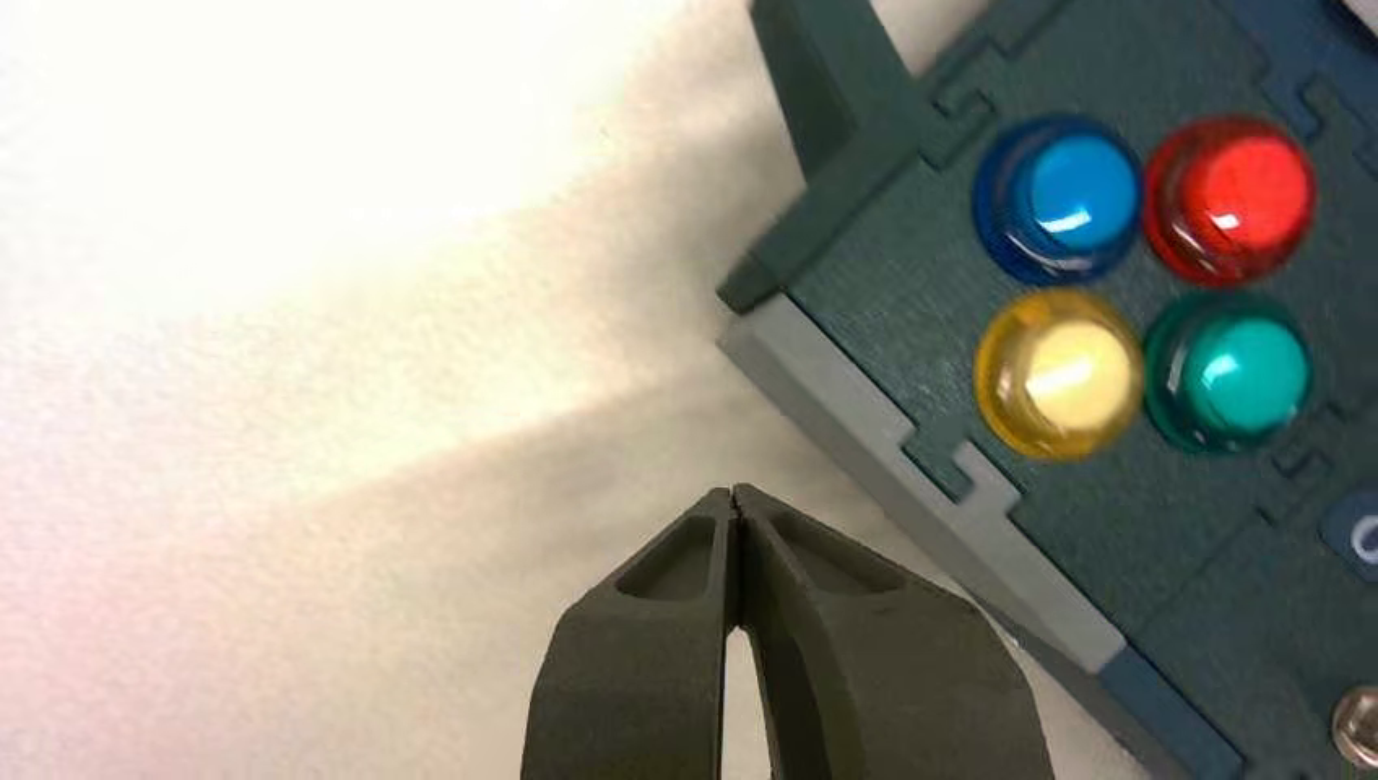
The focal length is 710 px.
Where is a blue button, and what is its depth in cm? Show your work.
Location: (1055, 199)
Edges: (1057, 117), (1057, 283)
Size in pixels = 283 - 117 = 166 px
True size ≈ 3.1 cm
Depth = focal length · true size / size in pixels = 710 · 3.1 / 166 = 13.3 cm
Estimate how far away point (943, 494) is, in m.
0.142
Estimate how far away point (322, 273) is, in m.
0.218
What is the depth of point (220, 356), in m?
0.217
